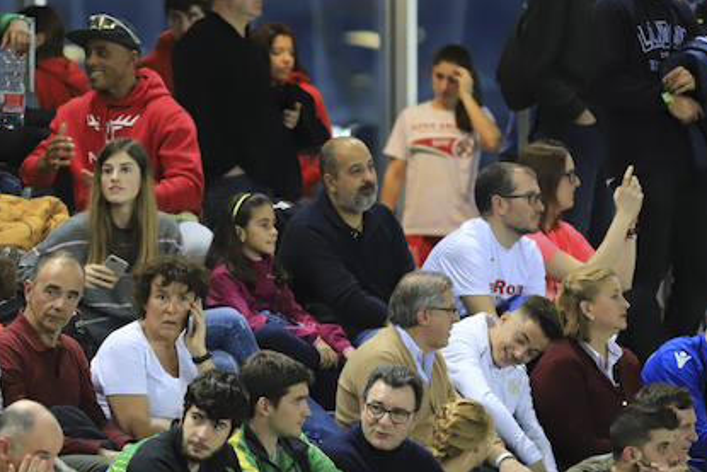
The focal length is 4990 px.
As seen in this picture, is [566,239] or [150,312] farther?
[566,239]

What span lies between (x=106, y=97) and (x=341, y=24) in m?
10.2

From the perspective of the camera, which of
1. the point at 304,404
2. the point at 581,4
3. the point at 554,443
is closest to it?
the point at 304,404

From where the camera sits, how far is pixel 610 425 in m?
19.6

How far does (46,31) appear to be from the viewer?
2503 centimetres

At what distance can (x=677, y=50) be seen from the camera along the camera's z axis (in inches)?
876

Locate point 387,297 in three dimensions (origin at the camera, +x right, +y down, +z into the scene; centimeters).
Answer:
(15, 26, 2134)

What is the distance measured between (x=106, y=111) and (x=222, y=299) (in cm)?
199

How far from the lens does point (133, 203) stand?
19.3m

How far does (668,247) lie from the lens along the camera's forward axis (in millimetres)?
22281

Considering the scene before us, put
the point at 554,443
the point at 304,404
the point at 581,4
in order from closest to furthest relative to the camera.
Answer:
the point at 304,404, the point at 554,443, the point at 581,4

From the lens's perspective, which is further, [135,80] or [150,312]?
[135,80]

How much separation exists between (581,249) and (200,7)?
129 inches

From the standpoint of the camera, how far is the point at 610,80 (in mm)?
22047

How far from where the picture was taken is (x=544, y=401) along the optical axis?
19772mm

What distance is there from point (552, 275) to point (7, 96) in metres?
2.71

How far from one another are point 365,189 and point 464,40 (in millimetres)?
11792

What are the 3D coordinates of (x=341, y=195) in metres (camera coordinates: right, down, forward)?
(-0.05, -0.17, 20.96)

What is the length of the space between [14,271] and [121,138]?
204 cm

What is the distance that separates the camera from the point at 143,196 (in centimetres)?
1930

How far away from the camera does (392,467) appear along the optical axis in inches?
682

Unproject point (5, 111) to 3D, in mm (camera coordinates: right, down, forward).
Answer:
(-1597, -572, 22926)
